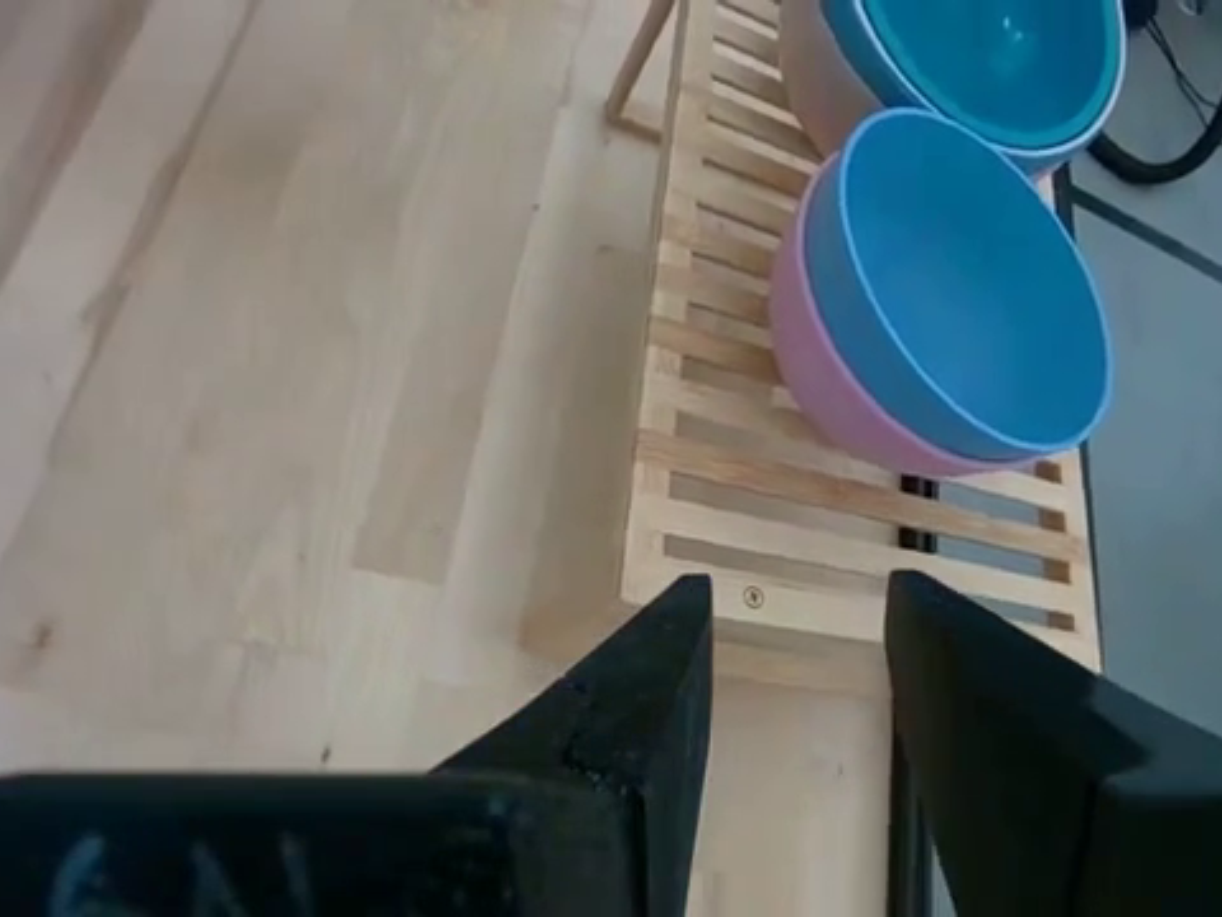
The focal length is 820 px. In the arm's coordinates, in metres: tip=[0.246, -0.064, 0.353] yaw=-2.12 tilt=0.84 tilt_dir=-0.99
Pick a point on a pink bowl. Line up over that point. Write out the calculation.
Pink bowl: pixel (833, 103)
Where the gripper would land: (430, 743)
Error right in the image ≈ 0.115 m
Error up in the image ≈ 0.271 m
Image right, in the arm's axes = (cos(yaw), sin(yaw)) = (cos(-2.12), sin(-2.12)) = (-0.522, -0.853)
Image up, in the arm's axes = (-sin(yaw), cos(yaw)) = (0.853, -0.522)
Move = error right * image right + error up * image up = 0.115 * (-0.522, -0.853) + 0.271 * (0.853, -0.522) = (0.171, -0.240) m
New position = tip + move = (0.246, -0.064) + (0.171, -0.240) = (0.417, -0.304) m
Length of the move = sqrt(0.171^2 + (-0.240)^2) = 0.295 m
Lined up already (within 0.02 m)? 0.295 >= 0.02, so no
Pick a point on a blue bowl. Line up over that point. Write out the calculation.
Blue bowl: pixel (943, 258)
Where the gripper would land: (430, 743)
Error right in the image ≈ 0.163 m
Error up in the image ≈ 0.196 m
Image right, in the arm's axes = (cos(yaw), sin(yaw)) = (cos(-2.12), sin(-2.12)) = (-0.522, -0.853)
Image up, in the arm's axes = (-sin(yaw), cos(yaw)) = (0.853, -0.522)
Move = error right * image right + error up * image up = 0.163 * (-0.522, -0.853) + 0.196 * (0.853, -0.522) = (0.082, -0.241) m
New position = tip + move = (0.246, -0.064) + (0.082, -0.241) = (0.328, -0.305) m
Length of the move = sqrt(0.082^2 + (-0.241)^2) = 0.255 m
Lined up already (within 0.02 m)? 0.255 >= 0.02, so no
